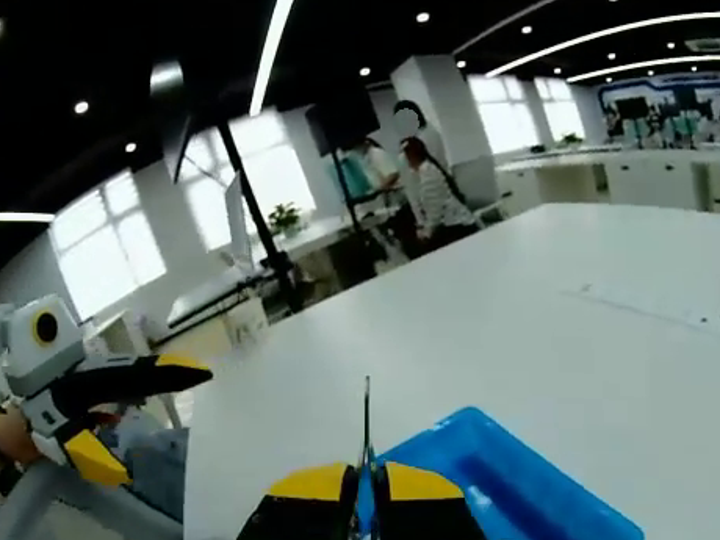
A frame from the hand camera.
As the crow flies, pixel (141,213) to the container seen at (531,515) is 15 feet.
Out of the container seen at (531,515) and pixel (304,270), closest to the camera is the container seen at (531,515).
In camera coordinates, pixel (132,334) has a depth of 11 feet.
